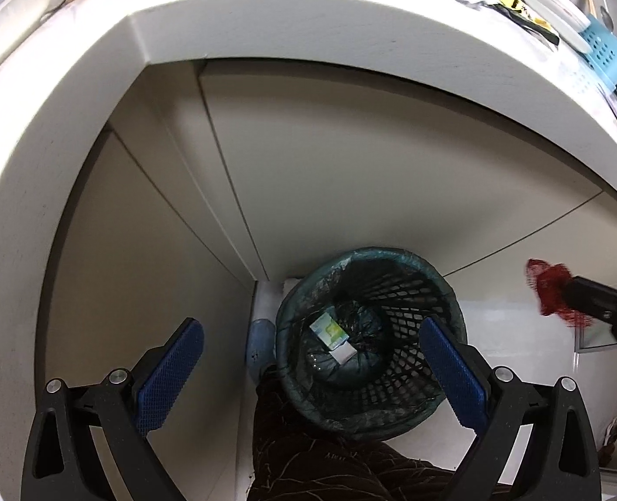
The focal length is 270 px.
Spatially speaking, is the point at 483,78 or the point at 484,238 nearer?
the point at 483,78

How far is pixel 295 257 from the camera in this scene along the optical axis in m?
0.495

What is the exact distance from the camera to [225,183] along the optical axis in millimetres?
264

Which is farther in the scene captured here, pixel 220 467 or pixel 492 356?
pixel 492 356

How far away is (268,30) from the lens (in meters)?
0.089

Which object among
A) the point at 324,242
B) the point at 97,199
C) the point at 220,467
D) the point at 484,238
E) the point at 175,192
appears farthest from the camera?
the point at 220,467

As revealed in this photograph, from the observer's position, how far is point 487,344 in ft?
2.769

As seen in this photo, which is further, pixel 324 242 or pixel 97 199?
pixel 324 242

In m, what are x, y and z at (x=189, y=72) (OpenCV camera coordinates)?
(-0.074, -0.111, 0.129)

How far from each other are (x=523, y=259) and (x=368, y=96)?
0.416 metres

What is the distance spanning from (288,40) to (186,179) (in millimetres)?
187

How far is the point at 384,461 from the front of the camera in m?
0.373

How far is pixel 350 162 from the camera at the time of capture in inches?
8.35

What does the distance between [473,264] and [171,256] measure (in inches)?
18.39

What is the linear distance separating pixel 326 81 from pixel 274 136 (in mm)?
67

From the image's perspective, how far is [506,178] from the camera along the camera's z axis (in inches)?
7.36

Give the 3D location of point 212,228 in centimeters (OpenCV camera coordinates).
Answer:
(-13.0, -3.0, 34.8)

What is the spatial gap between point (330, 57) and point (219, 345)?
470 millimetres

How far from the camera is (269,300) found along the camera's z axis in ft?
2.565

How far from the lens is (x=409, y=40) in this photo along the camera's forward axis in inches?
3.35

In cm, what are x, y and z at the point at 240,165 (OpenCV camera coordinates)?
(-6.3, -7.8, 23.2)

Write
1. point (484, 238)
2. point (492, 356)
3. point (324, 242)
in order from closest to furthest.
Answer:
point (484, 238) < point (324, 242) < point (492, 356)

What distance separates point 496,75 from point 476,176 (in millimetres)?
124
